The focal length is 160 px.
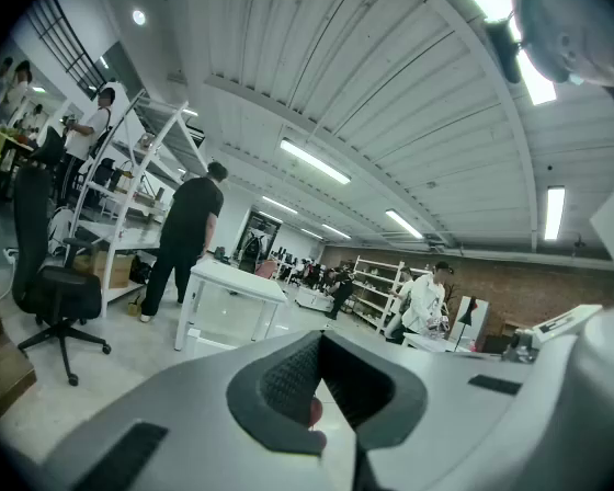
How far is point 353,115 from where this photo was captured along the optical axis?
1701mm

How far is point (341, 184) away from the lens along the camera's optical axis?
11.385 ft

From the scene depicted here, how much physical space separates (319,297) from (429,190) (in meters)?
3.404

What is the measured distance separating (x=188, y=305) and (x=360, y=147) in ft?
9.296

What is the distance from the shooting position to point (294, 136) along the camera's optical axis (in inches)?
98.25

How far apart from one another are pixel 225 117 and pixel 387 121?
2.824 metres

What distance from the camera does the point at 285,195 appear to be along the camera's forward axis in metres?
5.375

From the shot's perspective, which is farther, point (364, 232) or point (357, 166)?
point (364, 232)

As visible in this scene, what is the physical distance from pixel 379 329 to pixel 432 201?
11.048 feet

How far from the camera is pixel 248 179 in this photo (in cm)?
524.7

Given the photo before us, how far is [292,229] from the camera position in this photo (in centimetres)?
633.3

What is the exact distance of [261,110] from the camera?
1814mm

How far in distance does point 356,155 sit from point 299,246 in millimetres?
4554

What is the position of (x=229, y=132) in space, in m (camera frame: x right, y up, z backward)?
(-1.666, 2.400, -2.946)

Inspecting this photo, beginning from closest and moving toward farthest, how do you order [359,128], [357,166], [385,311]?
[359,128]
[357,166]
[385,311]

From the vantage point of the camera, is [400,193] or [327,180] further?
[327,180]

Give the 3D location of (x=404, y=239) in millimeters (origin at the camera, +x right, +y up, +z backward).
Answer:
(2794, 179, -4290)

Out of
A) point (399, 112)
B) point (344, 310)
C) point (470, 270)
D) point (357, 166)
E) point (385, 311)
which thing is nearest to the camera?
point (399, 112)

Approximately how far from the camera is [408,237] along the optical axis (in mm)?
4220

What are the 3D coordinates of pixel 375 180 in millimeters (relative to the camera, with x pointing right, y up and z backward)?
(1096, 1062, -2422)

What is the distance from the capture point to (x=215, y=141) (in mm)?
3047

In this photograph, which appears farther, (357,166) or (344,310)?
(344,310)

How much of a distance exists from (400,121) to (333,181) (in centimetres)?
204.5
